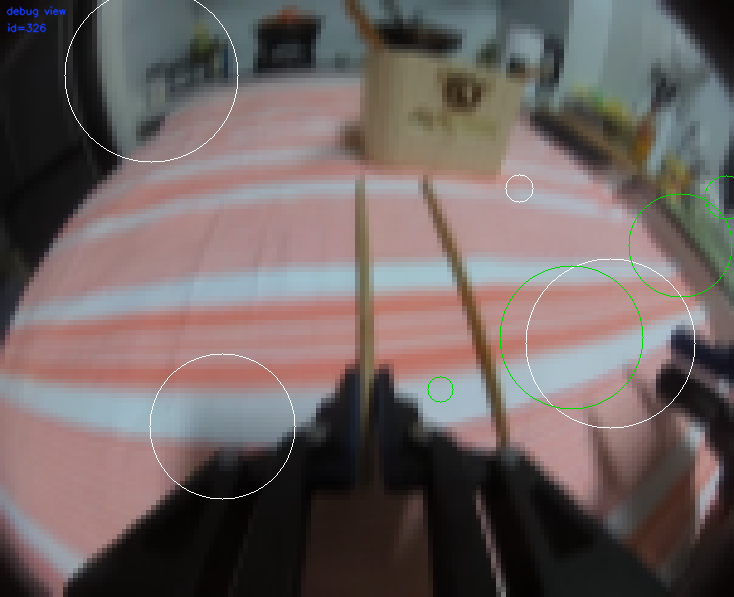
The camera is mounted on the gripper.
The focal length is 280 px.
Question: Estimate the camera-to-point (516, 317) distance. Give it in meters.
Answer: 0.156 m

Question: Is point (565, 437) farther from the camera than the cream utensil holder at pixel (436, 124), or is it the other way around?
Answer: The cream utensil holder at pixel (436, 124)

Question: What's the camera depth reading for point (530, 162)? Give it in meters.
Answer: 0.331 m

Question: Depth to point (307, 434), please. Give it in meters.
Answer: 0.076 m

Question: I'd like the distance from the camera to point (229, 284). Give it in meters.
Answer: 0.159 m

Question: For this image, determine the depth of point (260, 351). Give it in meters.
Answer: 0.134 m

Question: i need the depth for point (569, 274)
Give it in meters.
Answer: 0.186 m

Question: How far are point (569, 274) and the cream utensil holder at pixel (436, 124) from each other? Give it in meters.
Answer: 0.180 m

